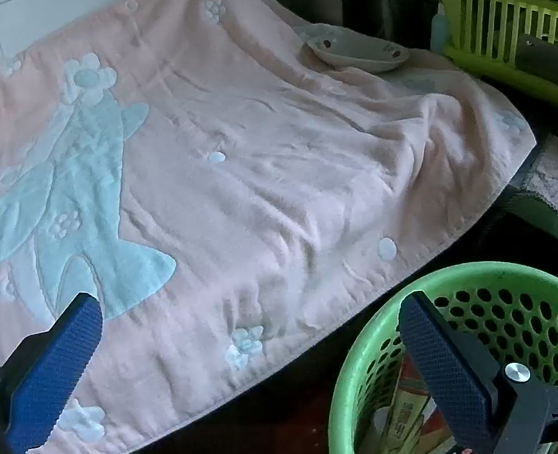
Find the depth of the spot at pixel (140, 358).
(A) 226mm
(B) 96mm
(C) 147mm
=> A
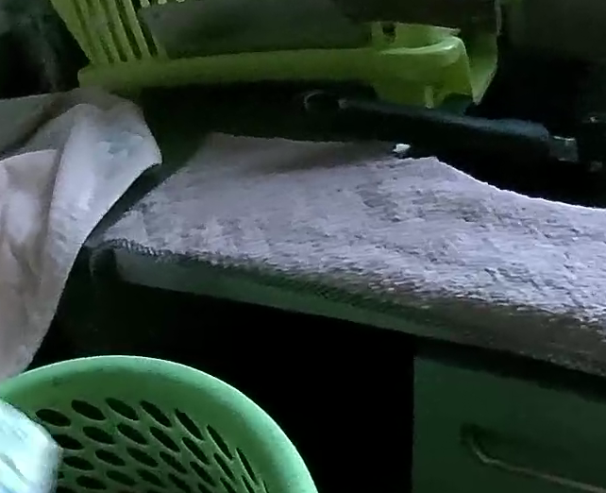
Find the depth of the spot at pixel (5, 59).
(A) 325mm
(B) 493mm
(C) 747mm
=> C
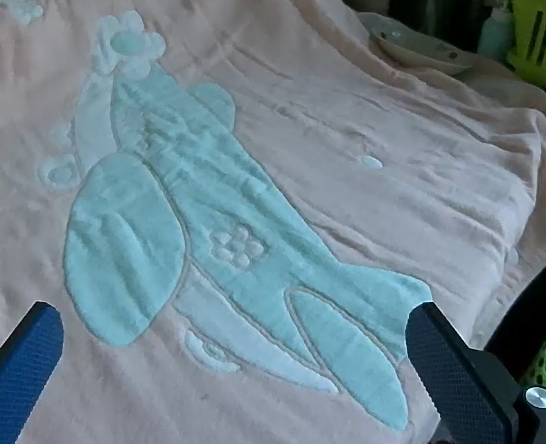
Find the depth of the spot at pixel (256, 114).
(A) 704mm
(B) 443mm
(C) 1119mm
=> B
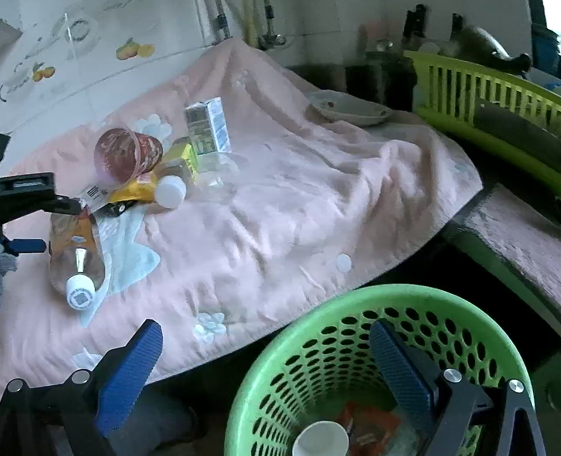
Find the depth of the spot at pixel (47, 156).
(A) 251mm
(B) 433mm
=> B
